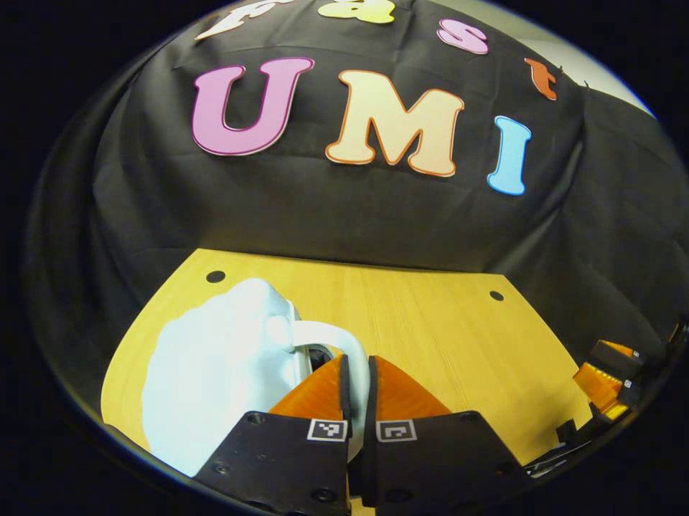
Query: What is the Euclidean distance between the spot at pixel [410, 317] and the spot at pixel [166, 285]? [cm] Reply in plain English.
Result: The distance separating the spot at pixel [410, 317] and the spot at pixel [166, 285] is roughly 64.6 centimetres.
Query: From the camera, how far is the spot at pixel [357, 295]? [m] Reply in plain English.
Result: Relative to the camera, the spot at pixel [357, 295] sits at a depth of 0.562 metres.
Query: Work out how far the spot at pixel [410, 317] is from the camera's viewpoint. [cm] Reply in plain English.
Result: The spot at pixel [410, 317] appears at a camera distance of 51.1 centimetres.
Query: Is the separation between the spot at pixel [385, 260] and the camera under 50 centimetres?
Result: No.
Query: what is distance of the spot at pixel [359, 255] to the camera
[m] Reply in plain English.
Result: The spot at pixel [359, 255] has a depth from the camera of 0.676 metres.
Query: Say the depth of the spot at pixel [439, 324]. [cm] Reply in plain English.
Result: Relative to the camera, the spot at pixel [439, 324] sits at a depth of 49.2 centimetres.
